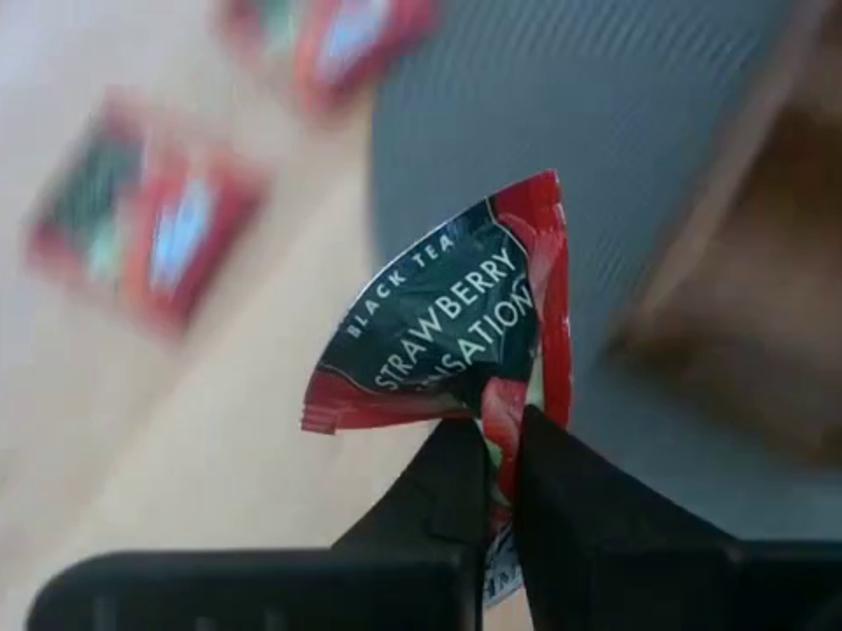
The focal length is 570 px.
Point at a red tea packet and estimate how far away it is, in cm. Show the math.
Location: (449, 347)
Edges: (335, 335), (570, 402)
Apparent size = √((570 − 335)² + (402 − 335)²) = 244 px
Actual size ≈ 4.4 cm
Depth = focal length × actual size ÷ apparent size = 570 × 4.4 ÷ 244 = 10.3 cm
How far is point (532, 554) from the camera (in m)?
0.081
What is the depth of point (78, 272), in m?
0.217
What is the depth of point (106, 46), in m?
0.244
